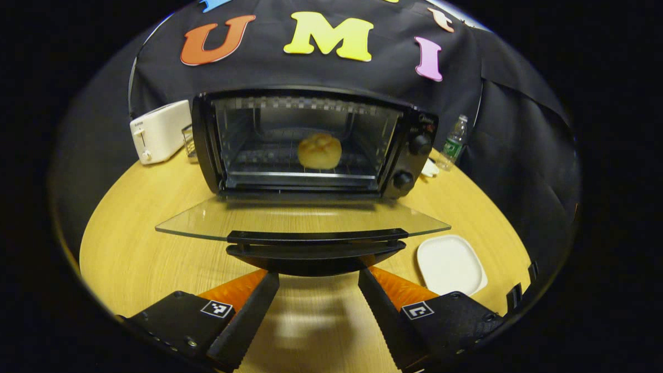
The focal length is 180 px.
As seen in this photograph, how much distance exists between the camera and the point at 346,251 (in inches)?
4.12

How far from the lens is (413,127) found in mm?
215

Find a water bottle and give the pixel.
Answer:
[454,140]

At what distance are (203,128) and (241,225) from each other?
163 mm

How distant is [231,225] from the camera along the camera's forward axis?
22.2cm

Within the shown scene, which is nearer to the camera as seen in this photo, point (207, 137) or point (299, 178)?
point (207, 137)

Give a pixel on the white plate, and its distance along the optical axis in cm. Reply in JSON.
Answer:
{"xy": [450, 263], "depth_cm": 20.9}

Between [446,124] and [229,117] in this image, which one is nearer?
[229,117]

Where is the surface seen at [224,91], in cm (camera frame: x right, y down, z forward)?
(-12.4, -12.9, 15.2)

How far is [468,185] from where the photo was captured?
0.442 m

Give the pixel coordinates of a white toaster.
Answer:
(159, 131)

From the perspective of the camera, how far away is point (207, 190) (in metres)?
0.274

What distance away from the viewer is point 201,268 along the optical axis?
0.504 ft

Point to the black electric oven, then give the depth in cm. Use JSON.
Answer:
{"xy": [407, 161], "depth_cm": 24.8}

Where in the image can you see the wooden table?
(136, 240)

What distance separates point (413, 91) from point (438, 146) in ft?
1.195

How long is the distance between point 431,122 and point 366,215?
19.3 cm

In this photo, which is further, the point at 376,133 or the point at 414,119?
the point at 376,133

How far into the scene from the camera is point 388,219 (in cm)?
27.7

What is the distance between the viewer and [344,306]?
0.153m

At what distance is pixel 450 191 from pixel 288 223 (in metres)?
0.406

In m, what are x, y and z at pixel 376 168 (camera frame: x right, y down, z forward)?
(0.073, -0.033, 0.278)
